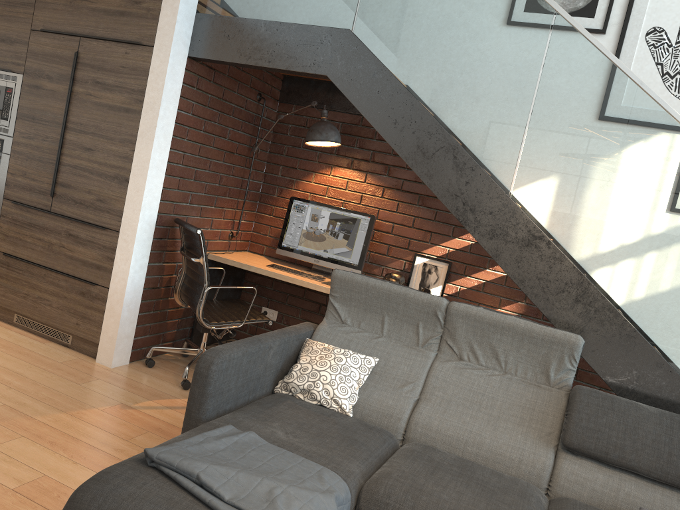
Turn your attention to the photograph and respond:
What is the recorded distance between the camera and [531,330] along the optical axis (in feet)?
9.04

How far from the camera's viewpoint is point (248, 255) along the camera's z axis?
15.4ft

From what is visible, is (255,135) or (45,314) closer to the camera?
(45,314)

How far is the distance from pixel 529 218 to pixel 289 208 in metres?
2.14

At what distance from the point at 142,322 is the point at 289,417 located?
1.78 metres

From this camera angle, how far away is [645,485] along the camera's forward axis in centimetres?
239

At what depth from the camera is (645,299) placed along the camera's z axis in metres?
2.75

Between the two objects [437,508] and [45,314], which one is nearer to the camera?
[437,508]

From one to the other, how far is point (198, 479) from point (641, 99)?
2508mm

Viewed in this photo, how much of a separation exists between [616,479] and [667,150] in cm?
148

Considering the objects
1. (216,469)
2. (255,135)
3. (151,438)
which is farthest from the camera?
(255,135)

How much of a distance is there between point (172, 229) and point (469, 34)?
2215mm

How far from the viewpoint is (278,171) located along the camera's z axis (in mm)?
4782

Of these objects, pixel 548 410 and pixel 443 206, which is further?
pixel 443 206

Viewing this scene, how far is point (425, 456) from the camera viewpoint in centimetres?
241

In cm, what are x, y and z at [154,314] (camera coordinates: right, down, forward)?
(-125, 40, 397)

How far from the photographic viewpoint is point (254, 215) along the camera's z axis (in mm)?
4844

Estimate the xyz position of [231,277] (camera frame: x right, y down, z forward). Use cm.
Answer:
(-87, 18, 471)

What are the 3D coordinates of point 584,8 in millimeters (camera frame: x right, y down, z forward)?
(1613, -1626, 3892)

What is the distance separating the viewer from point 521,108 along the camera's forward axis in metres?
2.95

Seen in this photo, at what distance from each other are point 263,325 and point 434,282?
1485 millimetres

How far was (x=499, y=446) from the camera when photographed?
8.41 ft

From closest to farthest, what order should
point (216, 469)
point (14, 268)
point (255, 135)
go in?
point (216, 469) → point (14, 268) → point (255, 135)
